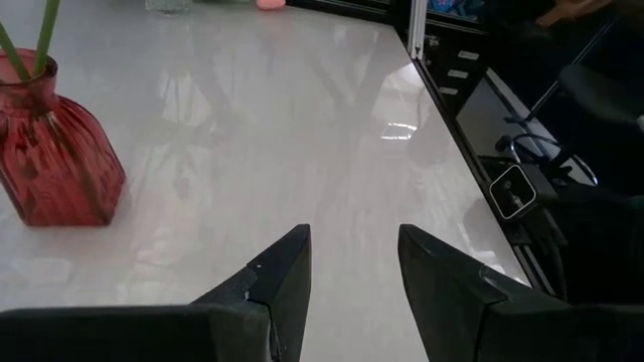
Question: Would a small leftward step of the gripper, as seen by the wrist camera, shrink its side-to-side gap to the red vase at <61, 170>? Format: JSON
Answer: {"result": "yes"}

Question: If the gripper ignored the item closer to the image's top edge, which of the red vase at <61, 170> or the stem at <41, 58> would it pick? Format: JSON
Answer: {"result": "the red vase"}

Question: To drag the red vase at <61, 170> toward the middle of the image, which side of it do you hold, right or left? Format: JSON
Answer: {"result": "right"}

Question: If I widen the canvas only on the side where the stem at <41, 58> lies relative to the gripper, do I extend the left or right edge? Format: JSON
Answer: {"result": "left"}

